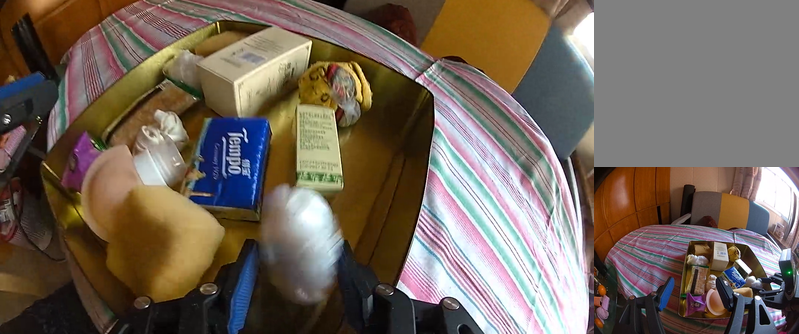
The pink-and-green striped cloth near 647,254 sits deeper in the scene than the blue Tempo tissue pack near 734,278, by 12.7 cm.
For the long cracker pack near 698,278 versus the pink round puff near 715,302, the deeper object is the long cracker pack.
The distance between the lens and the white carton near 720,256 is 24.1 cm.
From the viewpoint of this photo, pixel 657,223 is 103.1 cm away.
